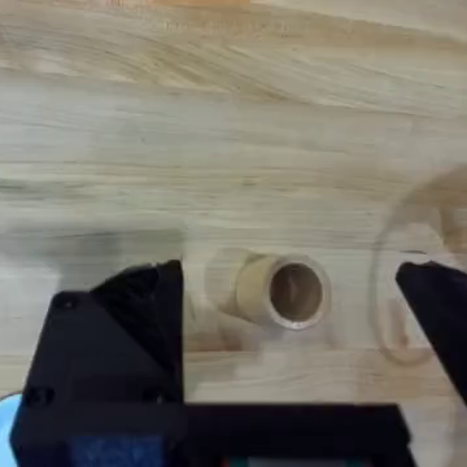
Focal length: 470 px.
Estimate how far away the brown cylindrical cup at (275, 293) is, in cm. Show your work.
Real size ≈ 7.8 cm
Edge pixels: (235, 293), (330, 293)
Size in the image = 330 − 235 = 95 px
Depth = focal length × real size ÷ size in the image = 470 × 7.8 ÷ 95 = 38.6 cm
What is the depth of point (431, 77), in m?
0.483
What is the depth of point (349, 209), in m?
0.445
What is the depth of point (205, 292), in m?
0.405
